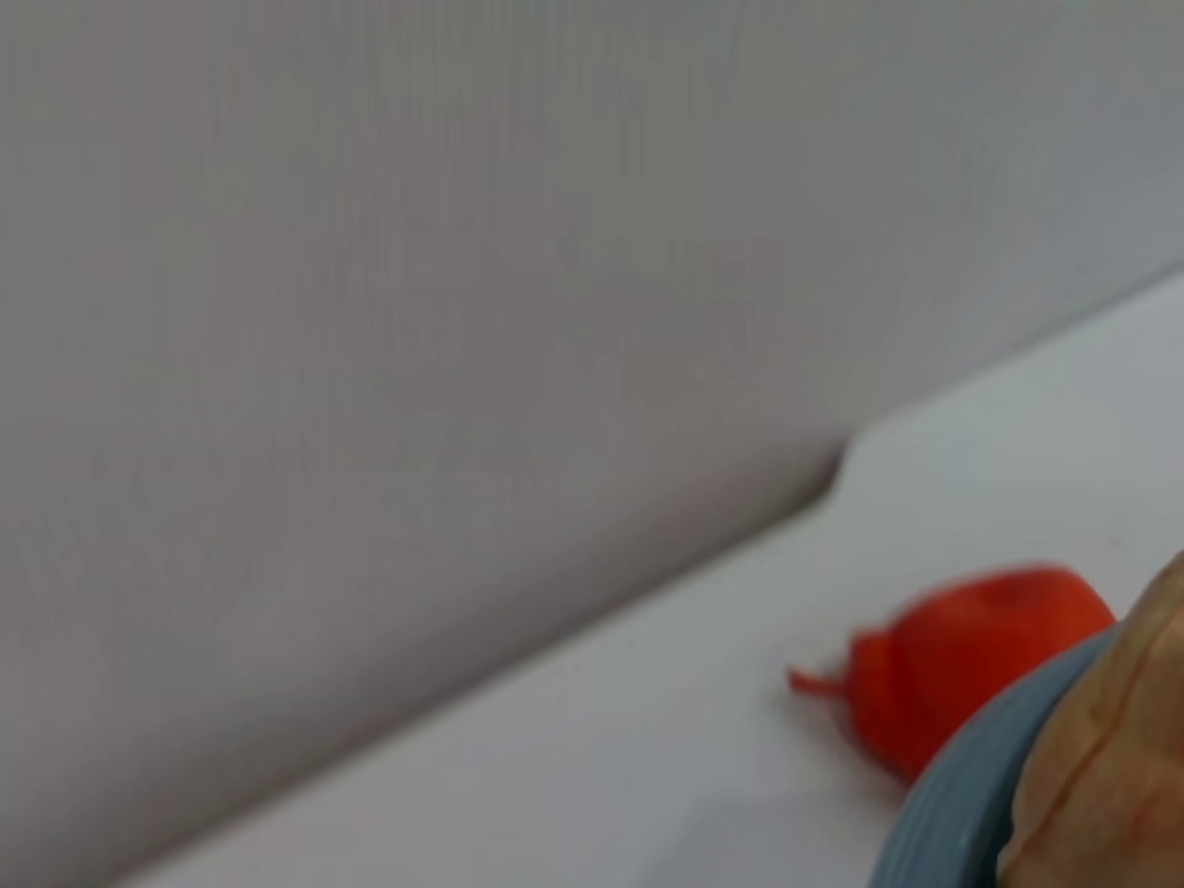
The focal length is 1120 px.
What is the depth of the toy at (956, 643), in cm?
34.7
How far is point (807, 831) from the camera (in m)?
0.340
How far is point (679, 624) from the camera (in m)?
0.400
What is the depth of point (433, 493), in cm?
34.3
